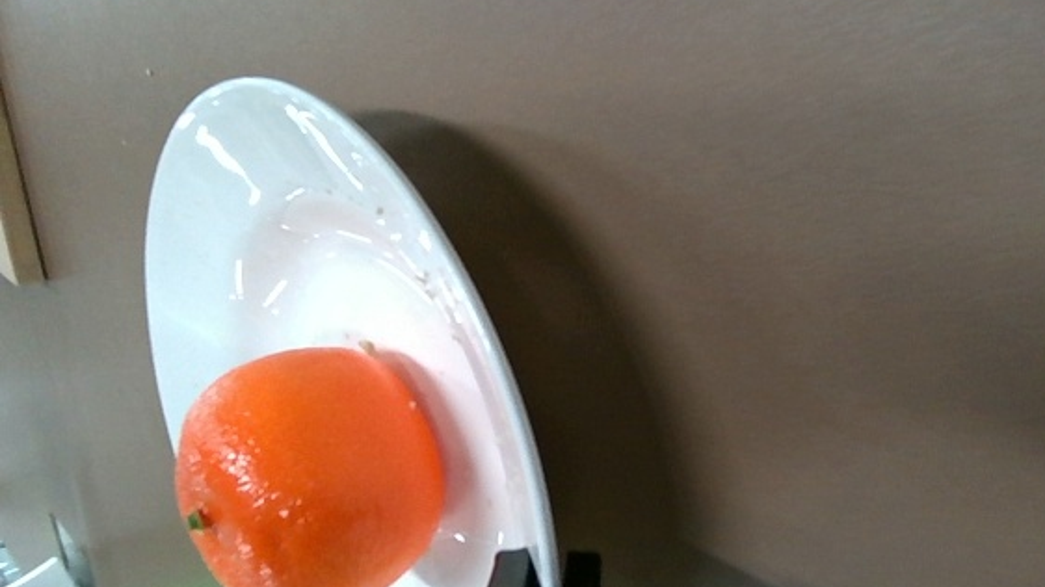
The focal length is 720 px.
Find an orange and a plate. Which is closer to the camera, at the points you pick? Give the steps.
Orange: pixel (307, 480), depth ≈ 18.5 cm
Plate: pixel (291, 238), depth ≈ 22.3 cm
Comparison: 18.5 < 22.3
Answer: orange
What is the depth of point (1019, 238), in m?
0.106
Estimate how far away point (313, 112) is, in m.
0.161
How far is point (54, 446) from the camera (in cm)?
61.1
